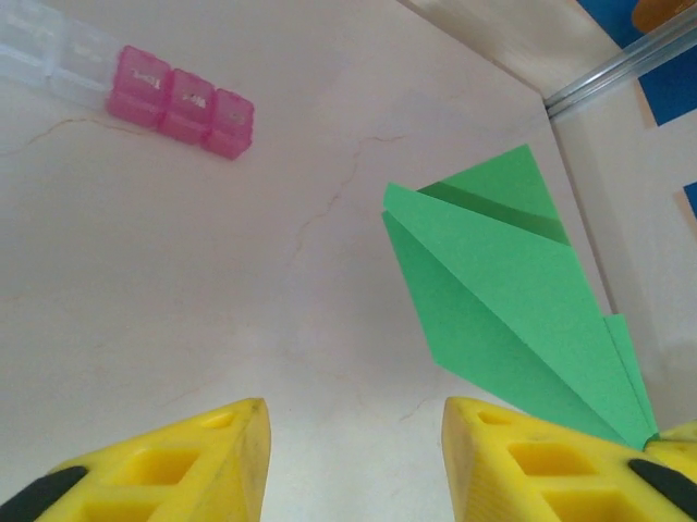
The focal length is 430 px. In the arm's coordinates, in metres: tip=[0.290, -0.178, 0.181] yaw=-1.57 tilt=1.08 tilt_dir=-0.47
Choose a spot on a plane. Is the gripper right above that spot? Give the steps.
Plane: pixel (494, 294)
Going straight down, the gripper lands at: (140, 449)
Offset right in the picture ~ 0.125 m
Offset up in the picture ~ 0.072 m
Picture right, in the arm's axes = (cos(yaw), sin(yaw)) = (cos(-1.57), sin(-1.57)) = (0.001, -1.000)
Picture up, in the arm's axes = (-sin(yaw), cos(yaw)) = (1.000, 0.001)
Move = offset right * picture right + offset up * picture up = 0.125 * (0.001, -1.000) + 0.072 * (1.000, 0.001) = (0.072, -0.125) m
Target = tip + move = (0.290, -0.178) + (0.072, -0.125) = (0.362, -0.303) m
Length of the move = sqrt(0.072**2 + (-0.125)**2) = 0.144 m
Lined up (within 0.02 m)? 0.144 >= 0.02, so no
